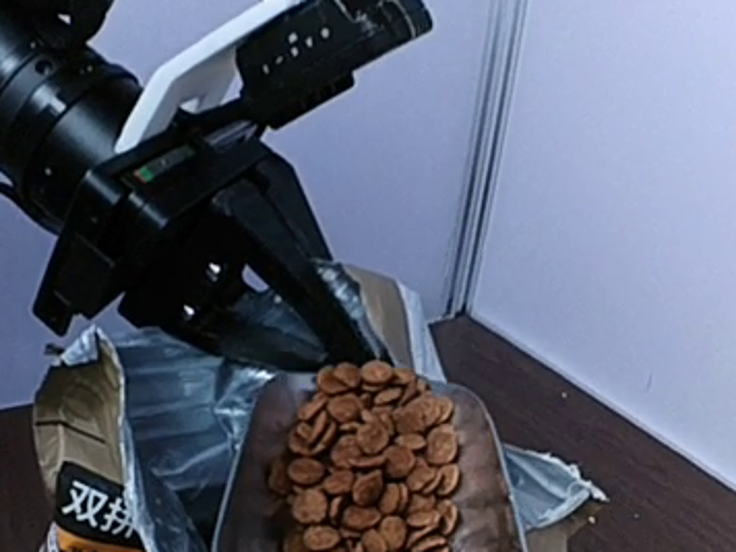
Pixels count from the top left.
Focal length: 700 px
Between the metal scoop @ <371, 515> and the spot at <344, 288>, the one closer to the camera is the metal scoop @ <371, 515>.
From where the picture was taken, the spot at <230, 151> is about 8.7 inches away.
From the viewpoint of this photo, the spot at <371, 170> is 32.4 inches away.
